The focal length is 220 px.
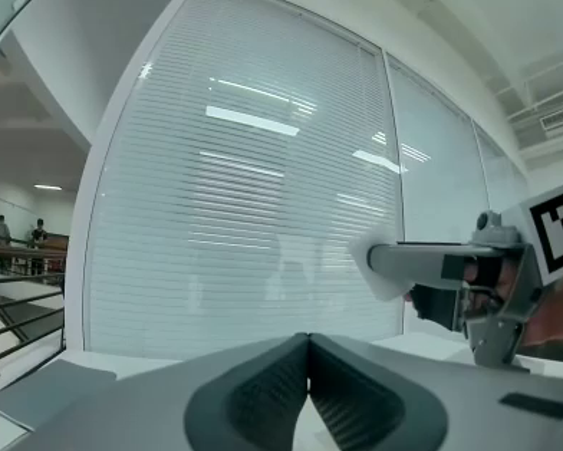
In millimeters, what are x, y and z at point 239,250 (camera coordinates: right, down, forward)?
(-118, 70, 597)

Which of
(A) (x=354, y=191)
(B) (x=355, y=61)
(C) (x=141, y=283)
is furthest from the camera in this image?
(B) (x=355, y=61)

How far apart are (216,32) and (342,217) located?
86.7cm

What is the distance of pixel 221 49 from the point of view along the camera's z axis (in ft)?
2.194

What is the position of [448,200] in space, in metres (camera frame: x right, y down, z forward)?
(0.890, -0.137, 0.958)

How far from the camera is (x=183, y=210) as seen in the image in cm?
56.6

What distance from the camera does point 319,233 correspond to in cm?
68.0

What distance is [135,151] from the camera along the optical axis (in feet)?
1.783

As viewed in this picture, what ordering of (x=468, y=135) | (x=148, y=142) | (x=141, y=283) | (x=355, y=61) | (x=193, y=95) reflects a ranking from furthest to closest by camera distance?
(x=468, y=135), (x=355, y=61), (x=193, y=95), (x=148, y=142), (x=141, y=283)

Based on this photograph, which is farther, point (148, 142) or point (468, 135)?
point (468, 135)

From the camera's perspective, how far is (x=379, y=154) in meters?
0.819

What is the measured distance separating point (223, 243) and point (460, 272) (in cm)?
54.4

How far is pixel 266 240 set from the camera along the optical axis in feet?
2.053

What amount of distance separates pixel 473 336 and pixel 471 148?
5.764ft

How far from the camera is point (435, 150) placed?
3.250 ft

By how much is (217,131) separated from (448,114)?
1536 millimetres

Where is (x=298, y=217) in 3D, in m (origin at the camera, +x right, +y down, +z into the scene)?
(0.051, -0.024, 0.665)

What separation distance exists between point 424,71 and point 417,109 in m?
0.474

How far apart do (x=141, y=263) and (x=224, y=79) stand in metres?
0.632

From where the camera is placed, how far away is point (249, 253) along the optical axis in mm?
605

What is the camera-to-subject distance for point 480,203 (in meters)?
1.110

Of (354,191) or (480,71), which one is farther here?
(480,71)

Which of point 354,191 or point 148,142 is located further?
point 354,191
